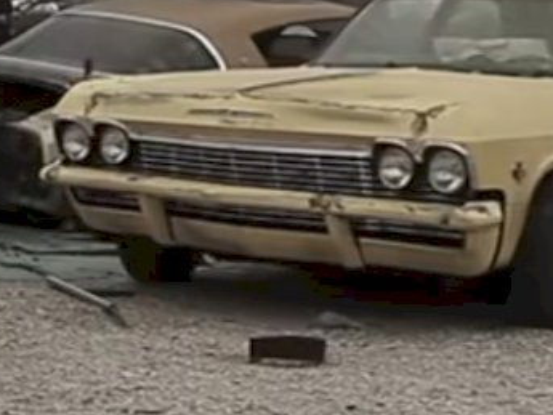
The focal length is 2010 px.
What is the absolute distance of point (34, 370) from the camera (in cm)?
698

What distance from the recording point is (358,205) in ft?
24.7

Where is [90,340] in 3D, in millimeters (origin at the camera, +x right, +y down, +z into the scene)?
(-689, 493, 7602)

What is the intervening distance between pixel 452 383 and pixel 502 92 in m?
1.47

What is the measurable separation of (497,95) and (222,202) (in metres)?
1.15

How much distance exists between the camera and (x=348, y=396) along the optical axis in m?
6.61

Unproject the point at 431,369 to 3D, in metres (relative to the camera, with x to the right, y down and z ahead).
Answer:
(0.55, 0.57, 7.13)

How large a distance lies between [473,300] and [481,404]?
201 centimetres

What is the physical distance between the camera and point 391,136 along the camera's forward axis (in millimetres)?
7458

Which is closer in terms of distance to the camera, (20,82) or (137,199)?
(137,199)

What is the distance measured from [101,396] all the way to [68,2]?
8940mm

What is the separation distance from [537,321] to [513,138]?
78cm

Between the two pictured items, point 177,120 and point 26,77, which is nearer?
point 177,120

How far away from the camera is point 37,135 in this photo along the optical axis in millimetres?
10207

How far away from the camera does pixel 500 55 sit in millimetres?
8665

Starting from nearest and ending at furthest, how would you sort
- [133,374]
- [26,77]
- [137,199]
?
[133,374]
[137,199]
[26,77]

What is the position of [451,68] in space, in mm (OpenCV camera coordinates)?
(754, -602, 8669)

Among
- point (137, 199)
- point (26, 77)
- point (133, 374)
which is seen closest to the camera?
point (133, 374)

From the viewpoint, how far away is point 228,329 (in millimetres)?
7914

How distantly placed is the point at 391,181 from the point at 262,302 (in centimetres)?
131

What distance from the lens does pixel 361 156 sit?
24.7 feet

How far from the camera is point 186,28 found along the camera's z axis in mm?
10784

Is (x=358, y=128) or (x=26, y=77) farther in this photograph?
(x=26, y=77)
